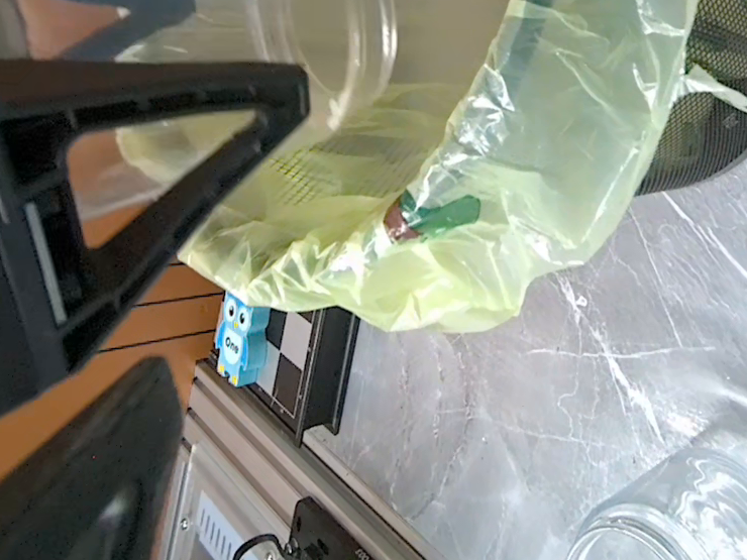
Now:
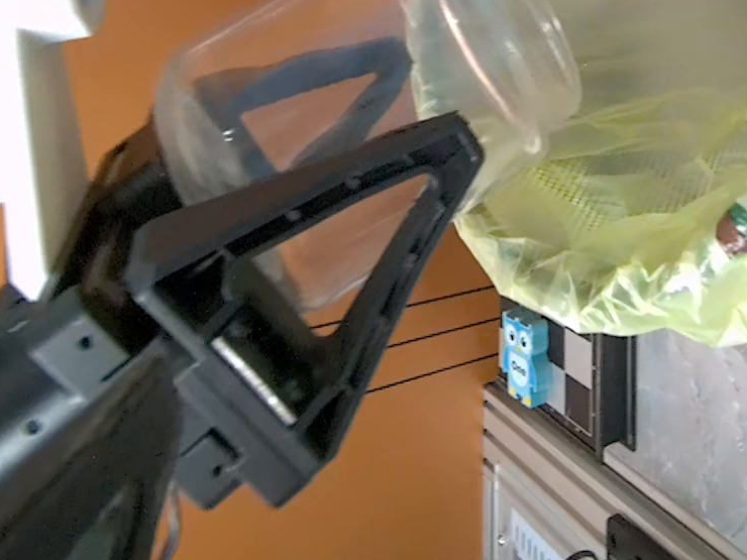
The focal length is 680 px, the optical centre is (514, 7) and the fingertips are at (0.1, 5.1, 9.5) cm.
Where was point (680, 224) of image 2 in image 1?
[373, 207]
